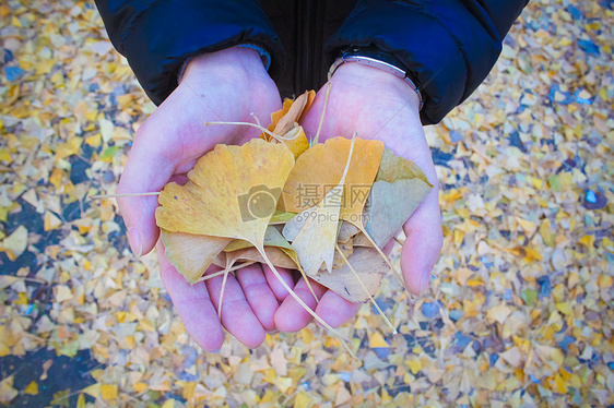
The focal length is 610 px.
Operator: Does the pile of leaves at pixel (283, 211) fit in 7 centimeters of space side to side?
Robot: nope
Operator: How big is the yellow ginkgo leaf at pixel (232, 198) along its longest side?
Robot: about 13.4 centimeters
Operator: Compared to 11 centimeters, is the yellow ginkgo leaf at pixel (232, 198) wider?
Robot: nope
